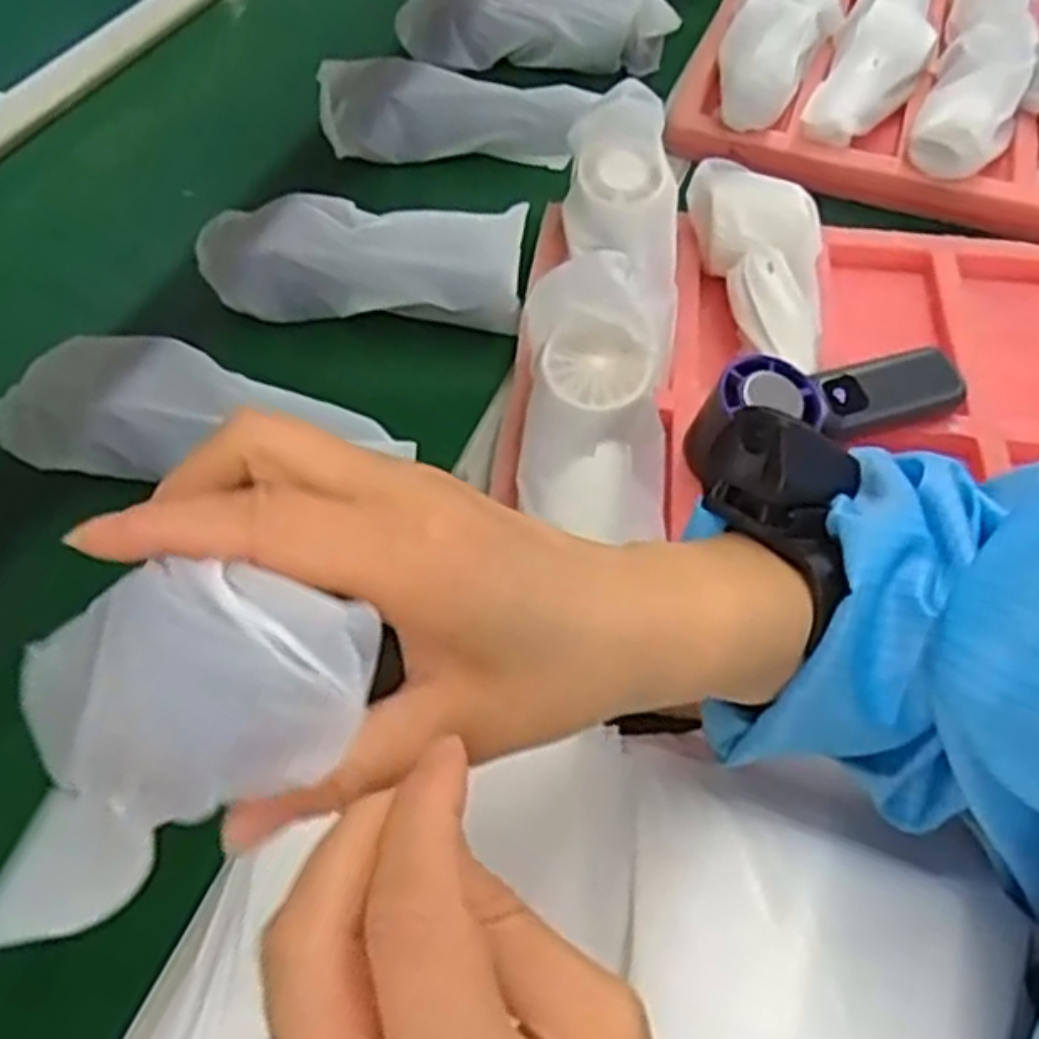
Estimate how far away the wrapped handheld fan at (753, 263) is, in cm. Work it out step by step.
Edges: (702, 161), (813, 372)
Actual size ≈ 14.3 cm
Apparent size = sqrt((813 - 702)^2 + (372 - 161)^2) = 238 px
Focal length ≈ 1000 px
Distance = focal length * actual size / apparent size = 1000 * 14.3 / 238 = 60.1 cm
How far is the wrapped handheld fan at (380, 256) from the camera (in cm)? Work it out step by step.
Edges: (194, 250), (520, 267)
Actual size ≈ 19.5 cm
Apparent size = sqrt((520 - 194)^2 + (267 - 250)^2) = 326 px
Distance = focal length * actual size / apparent size = 1000 * 19.5 / 326 = 59.8 cm
